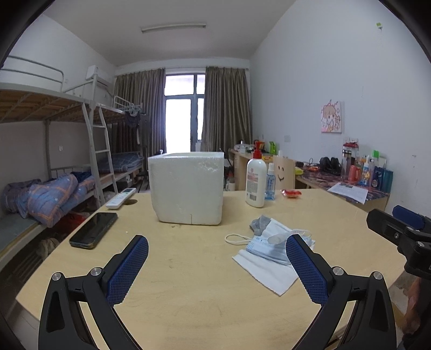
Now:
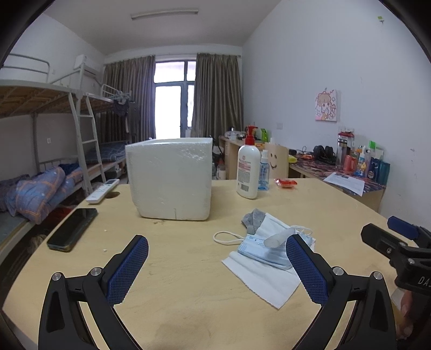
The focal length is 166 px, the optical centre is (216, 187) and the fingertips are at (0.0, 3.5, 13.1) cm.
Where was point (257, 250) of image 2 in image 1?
[262, 248]
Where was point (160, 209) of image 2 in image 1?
[177, 214]
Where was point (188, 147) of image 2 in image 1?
[204, 161]
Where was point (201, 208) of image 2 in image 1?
[214, 214]
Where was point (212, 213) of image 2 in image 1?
[223, 219]
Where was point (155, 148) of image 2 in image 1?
[175, 161]
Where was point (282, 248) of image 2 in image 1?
[283, 246]
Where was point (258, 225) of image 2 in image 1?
[264, 228]
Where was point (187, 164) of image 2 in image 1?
[203, 176]
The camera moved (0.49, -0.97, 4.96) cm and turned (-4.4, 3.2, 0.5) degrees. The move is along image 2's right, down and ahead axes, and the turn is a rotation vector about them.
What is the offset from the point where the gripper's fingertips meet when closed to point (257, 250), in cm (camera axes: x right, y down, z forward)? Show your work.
Match in image 1: (262, 248)
Lens distortion: small
Corrected for the turn = (262, 248) rotated by (4.4, -3.2, -0.5) degrees = (252, 233)
Disparity in y = 233 - 250 = -17 px
Pixels from centre = 233 - 187 = 46 px
Depth = (focal length * move down - pixels from centre * move ahead) / disparity = (166 * (-0.97) - 46 * 4.96) / (-17) = (-161.02 - 228.16) / (-17) = -389.18 / (-17) = 22.9 cm
Right of the camera ≈ 6.0 cm
Down from the camera ≈ 9.3 cm
Offset = (right, down, depth) - fingertips = (6.0, 9.3, 22.9) - (0.0, 3.5, 13.1) = (6.0, 5.8, 9.8) cm
Between the fingers? no
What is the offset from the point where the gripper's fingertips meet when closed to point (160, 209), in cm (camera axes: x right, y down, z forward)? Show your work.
Match in image 1: (177, 214)
Lens distortion: small
Corrected for the turn = (177, 214) rotated by (4.4, -3.2, -0.5) degrees = (168, 202)
Disparity in x = 168 - 160 = 8 px, too small to triangulate
Estimated depth ≈ 33.3 cm
Right of the camera ≈ -11.8 cm
Down from the camera ≈ 4.5 cm
Offset = (right, down, depth) - fingertips = (-11.8, 4.5, 33.3) - (0.0, 3.5, 13.1) = (-11.8, 1.0, 20.2) cm
Between the fingers? no
